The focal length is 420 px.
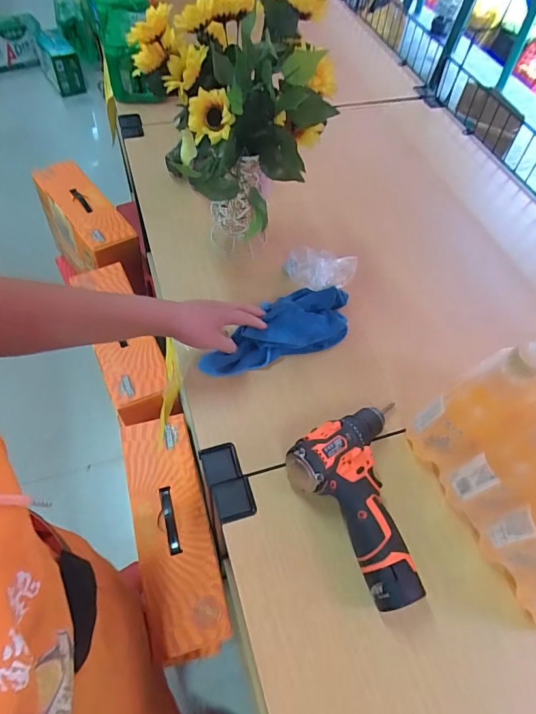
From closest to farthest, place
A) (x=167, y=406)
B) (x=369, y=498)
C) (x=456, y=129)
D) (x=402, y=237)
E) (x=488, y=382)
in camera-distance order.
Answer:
(x=488, y=382) → (x=369, y=498) → (x=167, y=406) → (x=402, y=237) → (x=456, y=129)

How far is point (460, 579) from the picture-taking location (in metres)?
0.494

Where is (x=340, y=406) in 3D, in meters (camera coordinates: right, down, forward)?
(0.098, 0.068, 0.578)

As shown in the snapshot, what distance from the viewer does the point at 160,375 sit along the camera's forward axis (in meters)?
0.906

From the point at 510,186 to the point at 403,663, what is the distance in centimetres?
94.4

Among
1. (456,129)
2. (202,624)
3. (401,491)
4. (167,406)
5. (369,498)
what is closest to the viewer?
(369,498)

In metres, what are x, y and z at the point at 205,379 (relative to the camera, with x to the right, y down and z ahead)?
(-0.091, 0.033, 0.608)

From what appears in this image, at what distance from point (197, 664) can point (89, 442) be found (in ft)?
2.303

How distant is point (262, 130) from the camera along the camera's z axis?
0.501 metres

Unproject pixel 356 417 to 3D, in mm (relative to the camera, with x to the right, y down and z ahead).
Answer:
(114, 79, 553)

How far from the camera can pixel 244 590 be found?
0.466 meters

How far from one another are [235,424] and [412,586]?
0.908ft

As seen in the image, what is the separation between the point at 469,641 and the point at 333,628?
0.489 ft

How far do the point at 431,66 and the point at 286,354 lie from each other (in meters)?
1.146

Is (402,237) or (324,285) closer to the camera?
(324,285)

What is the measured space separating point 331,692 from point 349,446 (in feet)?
0.808

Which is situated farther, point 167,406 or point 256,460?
point 167,406

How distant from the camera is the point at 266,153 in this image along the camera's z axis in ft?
1.821

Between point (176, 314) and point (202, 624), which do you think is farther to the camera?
point (202, 624)

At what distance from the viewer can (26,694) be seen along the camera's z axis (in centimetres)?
23.3

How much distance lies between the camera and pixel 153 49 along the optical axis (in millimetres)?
486

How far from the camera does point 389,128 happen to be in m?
1.032

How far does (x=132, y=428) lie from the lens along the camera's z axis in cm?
84.6
